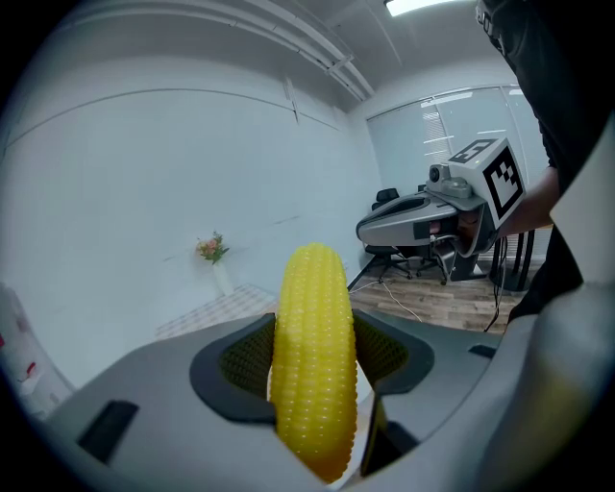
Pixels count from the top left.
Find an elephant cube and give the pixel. I don't see the elephant cube anywhere in the frame.
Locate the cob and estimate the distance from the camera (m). (312, 366), 0.063 m
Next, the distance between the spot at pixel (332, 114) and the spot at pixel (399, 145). I get 1.054 m.
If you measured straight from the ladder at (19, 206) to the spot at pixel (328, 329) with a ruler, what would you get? I can't spot any ladder.
